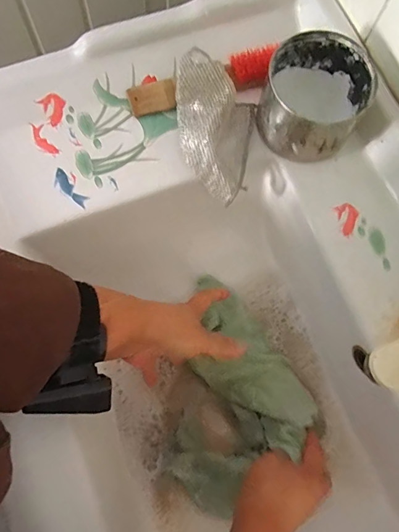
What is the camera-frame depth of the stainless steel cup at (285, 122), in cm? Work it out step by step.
Opposite edges: (317, 30), (317, 161)
Real span across the view ≈ 13.2 cm
Span in pixels = 161 - 30 = 131 px
Focal length ≈ 410 px
Depth = focal length * real span / span in pixels = 410 * 13.2 / 131 = 41.3 cm
